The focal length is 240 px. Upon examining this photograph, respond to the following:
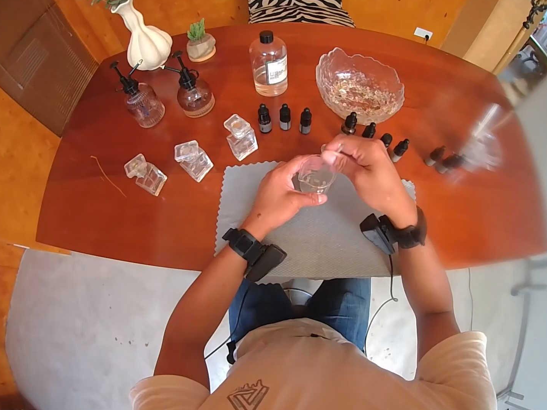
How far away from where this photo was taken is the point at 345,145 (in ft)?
0.913

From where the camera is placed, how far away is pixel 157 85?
61.4 centimetres

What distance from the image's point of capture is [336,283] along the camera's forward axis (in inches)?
27.07

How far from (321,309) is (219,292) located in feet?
1.278

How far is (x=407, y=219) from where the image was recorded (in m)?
0.269

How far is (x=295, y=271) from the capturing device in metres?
0.391

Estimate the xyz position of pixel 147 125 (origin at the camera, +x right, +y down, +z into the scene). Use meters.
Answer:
(-0.306, -0.195, 0.491)

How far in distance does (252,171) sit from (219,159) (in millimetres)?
74

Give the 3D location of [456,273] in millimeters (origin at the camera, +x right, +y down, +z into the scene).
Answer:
(1076, 398, 1034)

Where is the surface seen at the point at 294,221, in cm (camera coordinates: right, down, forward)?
(3.7, 3.0, 41.6)

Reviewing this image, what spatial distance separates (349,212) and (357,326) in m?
0.349

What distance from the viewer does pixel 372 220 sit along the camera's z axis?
0.314 metres

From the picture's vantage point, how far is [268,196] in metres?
0.363

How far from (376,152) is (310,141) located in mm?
220

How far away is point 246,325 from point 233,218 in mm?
311

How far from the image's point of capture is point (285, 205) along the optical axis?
1.161 ft

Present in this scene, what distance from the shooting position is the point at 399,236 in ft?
0.933
